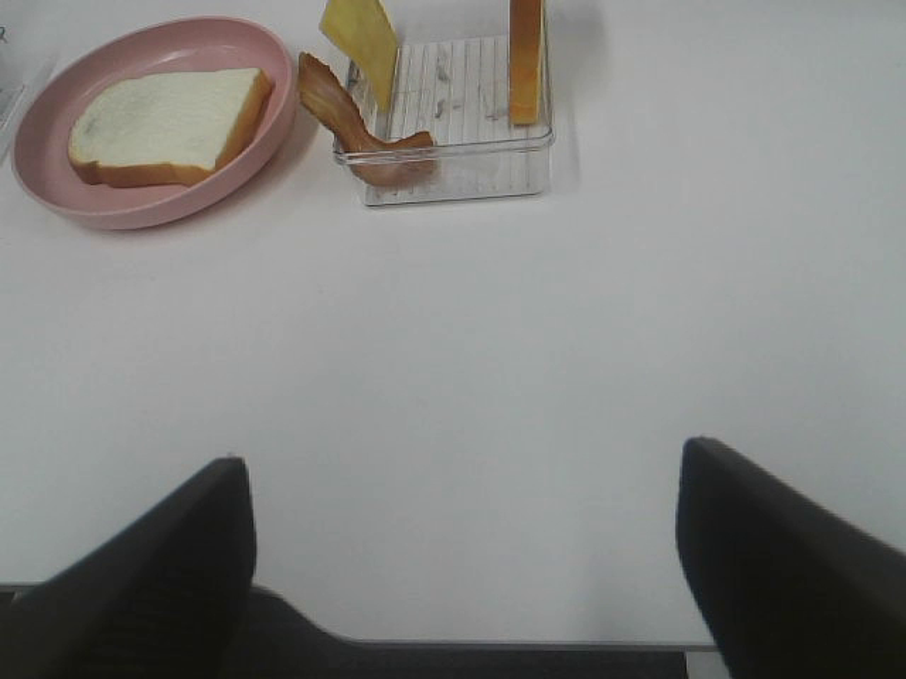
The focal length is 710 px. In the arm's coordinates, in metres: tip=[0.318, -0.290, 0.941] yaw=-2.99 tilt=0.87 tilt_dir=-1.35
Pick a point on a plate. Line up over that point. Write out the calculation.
Plate: pixel (156, 212)
Going straight down, the gripper lands at: (482, 622)
Error right in the image ≈ -0.201 m
Error up in the image ≈ 0.244 m
Image right, in the arm's axes = (cos(yaw), sin(yaw)) = (cos(-2.99), sin(-2.99)) = (-0.989, -0.151)
Image up, in the arm's axes = (-sin(yaw), cos(yaw)) = (0.151, -0.989)
Move = error right * image right + error up * image up = -0.201 * (-0.989, -0.151) + 0.244 * (0.151, -0.989) = (0.236, -0.211) m
New position = tip + move = (0.318, -0.290) + (0.236, -0.211) = (0.554, -0.501) m
Length of the move = sqrt(0.236^2 + (-0.211)^2) = 0.317 m
Lined up to begin with (within 0.02 m)? 0.317 >= 0.02, so no
